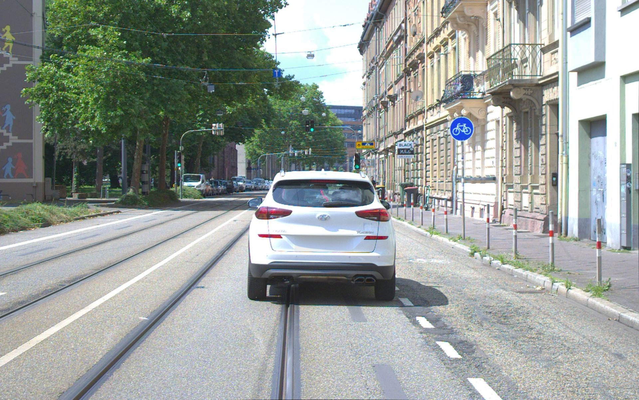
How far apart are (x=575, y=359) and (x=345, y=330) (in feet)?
8.23

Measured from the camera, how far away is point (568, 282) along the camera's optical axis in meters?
16.5

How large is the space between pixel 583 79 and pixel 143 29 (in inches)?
1268

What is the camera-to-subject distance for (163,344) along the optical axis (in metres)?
10.6

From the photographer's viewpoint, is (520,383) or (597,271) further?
(597,271)

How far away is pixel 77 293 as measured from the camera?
14.9 meters

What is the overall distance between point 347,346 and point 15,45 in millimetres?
54662

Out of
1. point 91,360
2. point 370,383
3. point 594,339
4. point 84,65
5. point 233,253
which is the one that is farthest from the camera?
point 84,65

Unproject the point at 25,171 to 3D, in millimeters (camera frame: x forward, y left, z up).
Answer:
(61822, 15853, 1292)

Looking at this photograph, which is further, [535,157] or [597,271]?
[535,157]

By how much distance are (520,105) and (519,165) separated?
9.14ft

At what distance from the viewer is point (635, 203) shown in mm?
22977

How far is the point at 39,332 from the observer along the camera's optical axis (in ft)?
36.3

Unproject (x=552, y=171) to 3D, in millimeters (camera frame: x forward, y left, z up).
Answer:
(30577, -6297, 651)

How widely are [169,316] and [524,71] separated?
2326 cm

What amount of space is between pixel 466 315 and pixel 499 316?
1.33 feet

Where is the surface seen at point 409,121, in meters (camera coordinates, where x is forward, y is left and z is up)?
(73.58, -5.94, 4.76)

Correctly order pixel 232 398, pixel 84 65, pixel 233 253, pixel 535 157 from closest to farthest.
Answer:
pixel 232 398 < pixel 233 253 < pixel 535 157 < pixel 84 65

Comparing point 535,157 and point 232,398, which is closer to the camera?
point 232,398

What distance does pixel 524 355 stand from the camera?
10238mm

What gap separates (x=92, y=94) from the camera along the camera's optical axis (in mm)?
57161

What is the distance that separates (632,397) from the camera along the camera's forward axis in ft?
27.3

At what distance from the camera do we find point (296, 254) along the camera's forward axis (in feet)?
43.6
